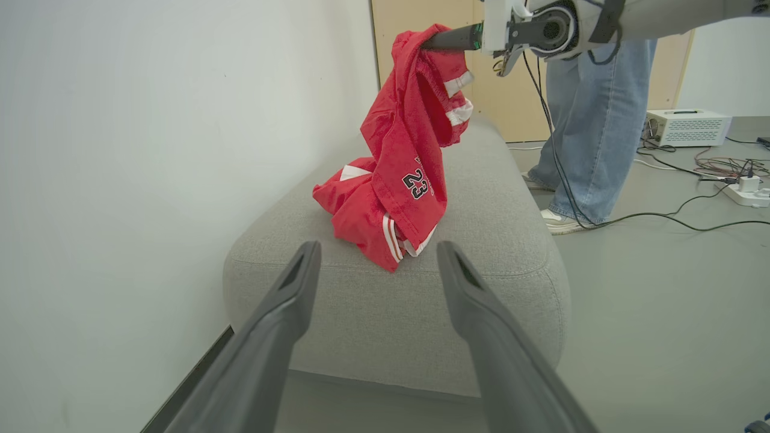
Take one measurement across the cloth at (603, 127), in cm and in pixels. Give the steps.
Real size ≈ 28.3 cm
Edges: (552, 118), (640, 134)
Size in pixels = sqrt((640 - 552)^2 + (134 - 118)^2) = 89 px
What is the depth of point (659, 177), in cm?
138.3
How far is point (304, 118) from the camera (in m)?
1.09
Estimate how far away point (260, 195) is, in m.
0.87
